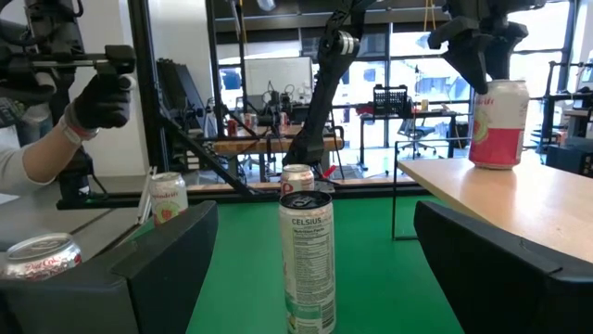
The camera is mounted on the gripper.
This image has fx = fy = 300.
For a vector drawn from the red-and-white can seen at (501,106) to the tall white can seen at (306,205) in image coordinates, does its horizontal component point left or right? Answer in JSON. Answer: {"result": "left"}
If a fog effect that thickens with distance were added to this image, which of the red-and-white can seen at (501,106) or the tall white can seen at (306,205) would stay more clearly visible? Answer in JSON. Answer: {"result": "the tall white can"}
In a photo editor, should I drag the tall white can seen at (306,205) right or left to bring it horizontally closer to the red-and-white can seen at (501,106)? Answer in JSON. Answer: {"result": "right"}
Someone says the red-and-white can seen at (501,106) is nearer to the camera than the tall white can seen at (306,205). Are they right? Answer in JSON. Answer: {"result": "no"}
